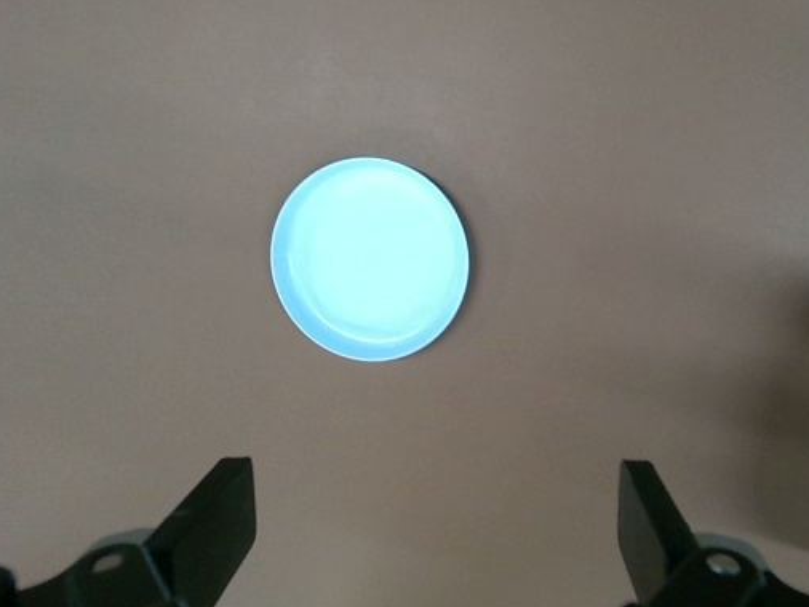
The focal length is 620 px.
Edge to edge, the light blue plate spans 7.2 inches.
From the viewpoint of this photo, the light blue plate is 22.5 inches away.
